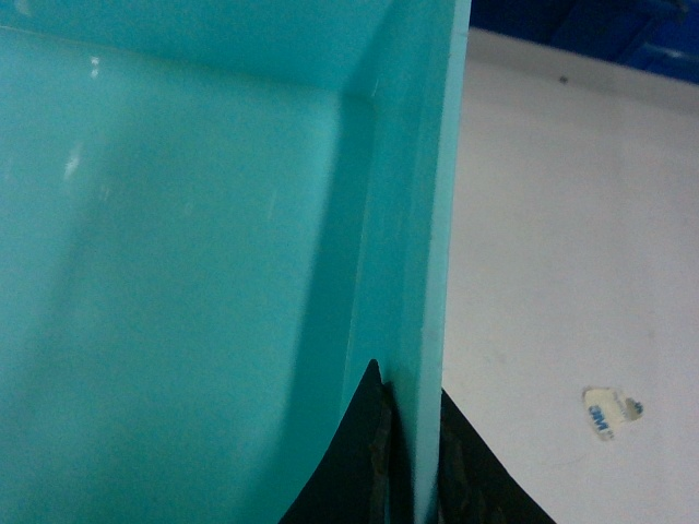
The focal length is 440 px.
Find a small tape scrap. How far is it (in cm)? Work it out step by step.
Location: (611, 411)
Opposite edges: (595, 387), (622, 423)
Apparent span = √((622 - 595)² + (423 - 387)²) = 45 px
Real span ≈ 2.3 cm
Distance from the camera = focal length × real span / apparent span = 440 × 2.3 / 45 = 22.5 cm
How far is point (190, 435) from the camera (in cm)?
15.9
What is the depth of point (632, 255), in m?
0.28
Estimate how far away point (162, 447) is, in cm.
15.8
